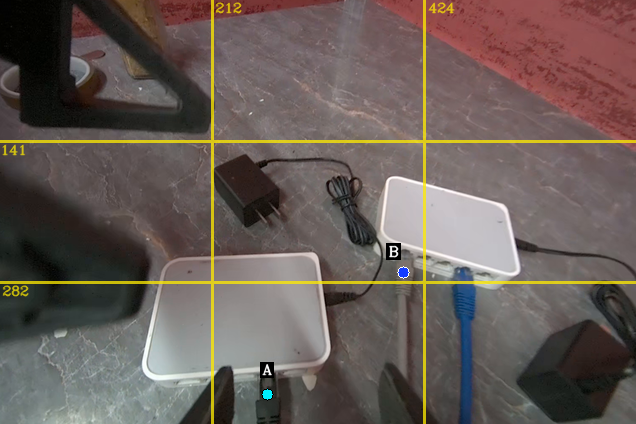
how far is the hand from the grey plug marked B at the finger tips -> Around 13.3cm
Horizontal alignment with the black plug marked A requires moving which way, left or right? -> Left
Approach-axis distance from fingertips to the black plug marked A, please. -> Around 3.7cm
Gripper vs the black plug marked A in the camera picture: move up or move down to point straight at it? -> Down
